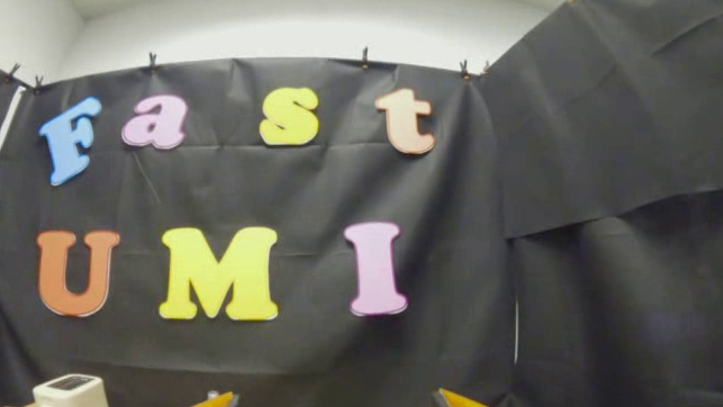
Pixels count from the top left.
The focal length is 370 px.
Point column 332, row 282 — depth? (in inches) 39.8
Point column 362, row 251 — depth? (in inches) 41.3
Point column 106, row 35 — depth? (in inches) 56.1
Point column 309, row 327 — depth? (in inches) 37.4
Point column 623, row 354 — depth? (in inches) 22.4
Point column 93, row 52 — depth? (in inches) 53.9
